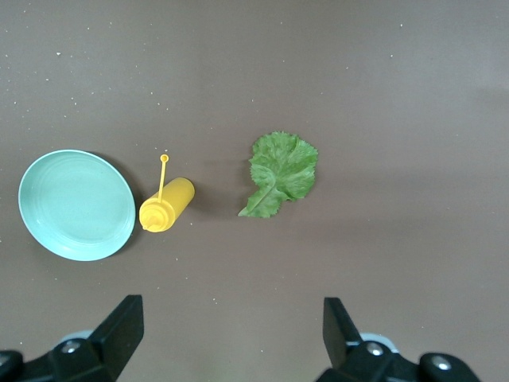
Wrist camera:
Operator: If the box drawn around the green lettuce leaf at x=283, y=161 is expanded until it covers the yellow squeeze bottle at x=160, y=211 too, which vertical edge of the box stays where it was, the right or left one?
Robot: right
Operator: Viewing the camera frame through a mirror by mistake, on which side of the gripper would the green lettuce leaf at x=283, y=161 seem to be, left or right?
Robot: left
